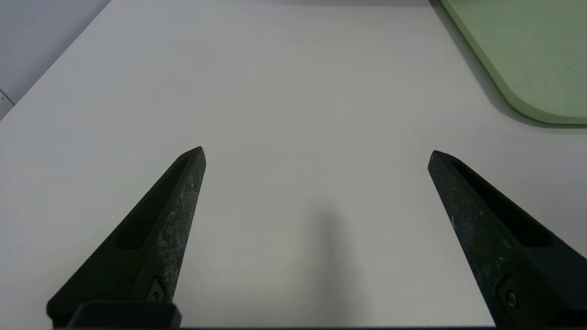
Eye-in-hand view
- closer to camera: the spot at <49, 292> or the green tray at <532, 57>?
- The spot at <49, 292>.
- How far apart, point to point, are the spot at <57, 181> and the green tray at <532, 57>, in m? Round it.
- 0.42 m.
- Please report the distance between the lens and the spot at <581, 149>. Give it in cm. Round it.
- 22 cm.
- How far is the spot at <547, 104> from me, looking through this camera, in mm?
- 252 mm.
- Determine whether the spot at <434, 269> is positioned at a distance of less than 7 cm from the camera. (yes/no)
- No.
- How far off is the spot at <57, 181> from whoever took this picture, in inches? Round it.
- 8 in.
